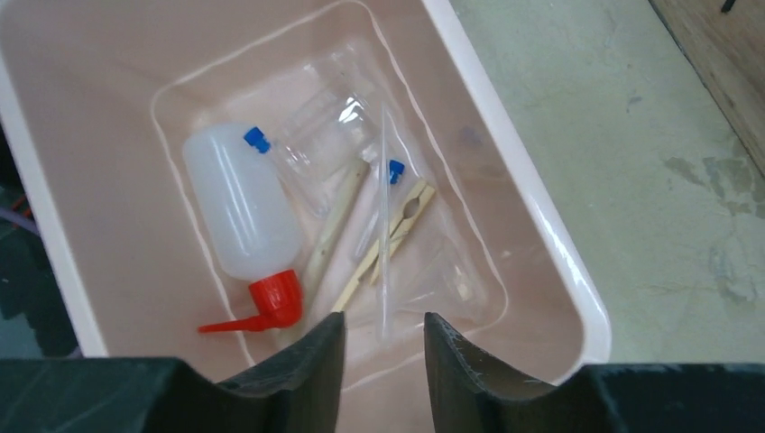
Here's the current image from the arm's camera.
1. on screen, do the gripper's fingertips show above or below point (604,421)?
Above.
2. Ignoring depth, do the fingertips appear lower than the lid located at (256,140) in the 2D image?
Yes.
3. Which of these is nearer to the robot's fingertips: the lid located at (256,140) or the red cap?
The red cap.
